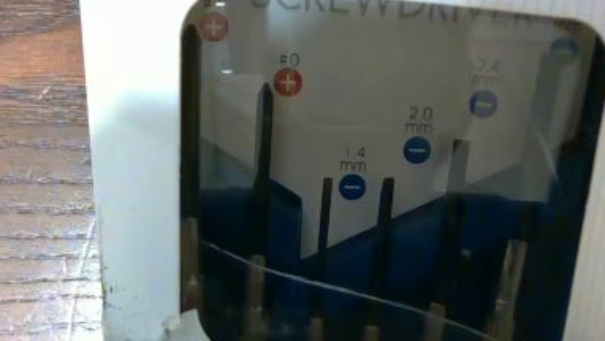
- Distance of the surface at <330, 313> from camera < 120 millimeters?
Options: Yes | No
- Yes
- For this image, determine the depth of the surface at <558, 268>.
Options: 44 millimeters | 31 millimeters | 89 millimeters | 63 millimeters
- 63 millimeters
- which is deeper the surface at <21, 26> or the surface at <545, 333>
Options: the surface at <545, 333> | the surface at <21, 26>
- the surface at <21, 26>
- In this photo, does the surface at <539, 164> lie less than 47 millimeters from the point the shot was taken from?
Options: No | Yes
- No
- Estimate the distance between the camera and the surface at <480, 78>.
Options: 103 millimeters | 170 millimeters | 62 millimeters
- 62 millimeters
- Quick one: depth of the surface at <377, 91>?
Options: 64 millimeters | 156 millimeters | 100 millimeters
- 64 millimeters
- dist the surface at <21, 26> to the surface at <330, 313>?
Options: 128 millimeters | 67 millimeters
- 67 millimeters
